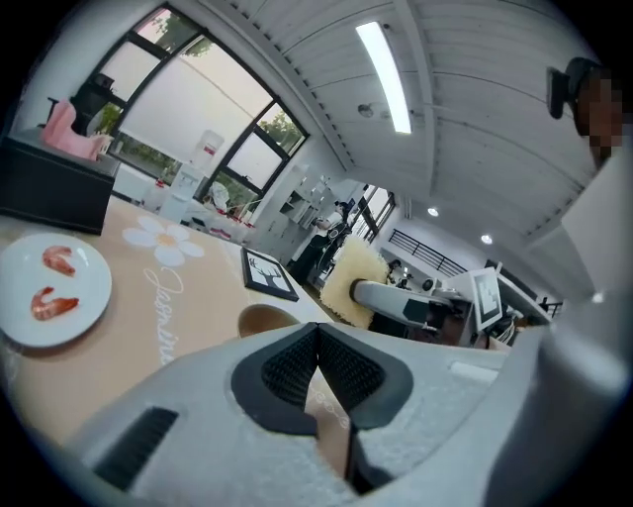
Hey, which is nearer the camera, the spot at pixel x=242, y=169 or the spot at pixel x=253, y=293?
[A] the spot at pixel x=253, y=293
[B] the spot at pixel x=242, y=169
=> A
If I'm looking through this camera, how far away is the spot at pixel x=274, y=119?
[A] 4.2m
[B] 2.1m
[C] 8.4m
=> B
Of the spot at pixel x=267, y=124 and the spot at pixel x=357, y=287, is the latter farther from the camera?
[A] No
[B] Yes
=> A
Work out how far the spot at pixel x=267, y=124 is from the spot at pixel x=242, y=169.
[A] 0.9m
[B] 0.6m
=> A
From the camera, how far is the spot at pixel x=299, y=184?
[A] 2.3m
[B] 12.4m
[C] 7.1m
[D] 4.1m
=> A
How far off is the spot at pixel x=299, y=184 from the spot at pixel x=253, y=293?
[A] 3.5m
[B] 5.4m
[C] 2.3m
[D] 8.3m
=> C
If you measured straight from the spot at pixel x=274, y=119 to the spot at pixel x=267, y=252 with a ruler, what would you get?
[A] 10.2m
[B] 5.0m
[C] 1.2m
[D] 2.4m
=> D
